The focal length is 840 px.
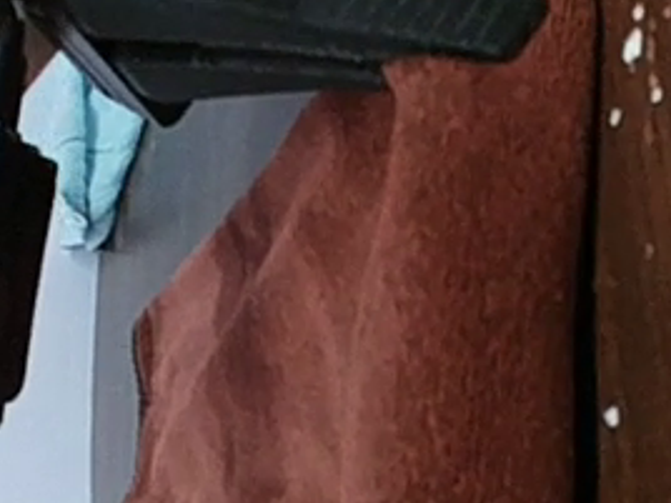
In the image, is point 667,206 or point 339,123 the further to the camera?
point 339,123

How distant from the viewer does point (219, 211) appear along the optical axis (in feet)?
1.089

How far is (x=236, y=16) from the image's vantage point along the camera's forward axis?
0.132 m

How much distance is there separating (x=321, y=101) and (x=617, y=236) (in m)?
0.098

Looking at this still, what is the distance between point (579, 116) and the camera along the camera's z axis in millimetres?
134

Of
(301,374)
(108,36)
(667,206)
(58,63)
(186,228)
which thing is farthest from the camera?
(58,63)

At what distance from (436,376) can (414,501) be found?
0.061 ft

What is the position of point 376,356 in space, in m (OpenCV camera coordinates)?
(0.006, 0.016, 0.127)

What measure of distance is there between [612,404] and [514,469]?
2.0 centimetres

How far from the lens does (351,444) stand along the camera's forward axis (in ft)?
0.424

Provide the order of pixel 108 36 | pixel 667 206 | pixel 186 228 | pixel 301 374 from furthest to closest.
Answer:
pixel 186 228 → pixel 301 374 → pixel 108 36 → pixel 667 206

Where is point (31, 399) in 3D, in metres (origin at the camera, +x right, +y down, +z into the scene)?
(-0.215, 0.097, 0.561)

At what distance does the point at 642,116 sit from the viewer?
12.8cm

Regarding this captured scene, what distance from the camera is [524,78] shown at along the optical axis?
0.434 feet

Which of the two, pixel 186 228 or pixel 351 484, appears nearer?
pixel 351 484

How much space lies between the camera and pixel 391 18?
13.0 centimetres

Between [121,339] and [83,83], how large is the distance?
0.207 meters

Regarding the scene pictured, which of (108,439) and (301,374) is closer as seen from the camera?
(301,374)

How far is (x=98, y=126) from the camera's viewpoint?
57.1 cm

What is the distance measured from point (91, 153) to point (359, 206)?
0.417 m

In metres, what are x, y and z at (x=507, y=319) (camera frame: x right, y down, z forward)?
(0.026, 0.010, 0.123)

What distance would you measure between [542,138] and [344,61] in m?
0.038

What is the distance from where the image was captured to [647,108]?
0.127 metres
